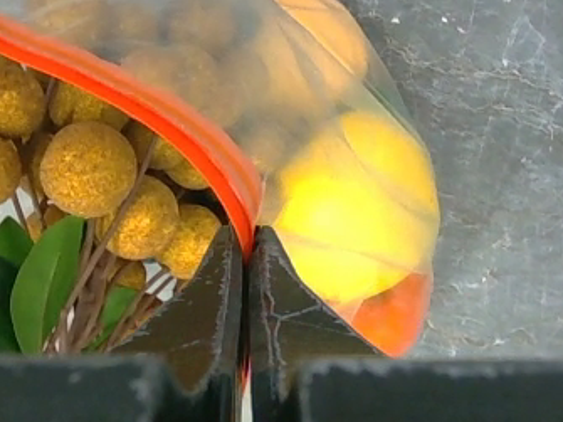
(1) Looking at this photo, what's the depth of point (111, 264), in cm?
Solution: 20.3 centimetres
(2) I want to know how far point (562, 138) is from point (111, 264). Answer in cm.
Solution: 27.1 centimetres
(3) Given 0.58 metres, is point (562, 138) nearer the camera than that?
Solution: yes
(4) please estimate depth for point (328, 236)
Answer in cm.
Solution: 25.4 centimetres
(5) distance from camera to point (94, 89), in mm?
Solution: 144 millimetres
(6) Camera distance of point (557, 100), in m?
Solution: 0.362 metres
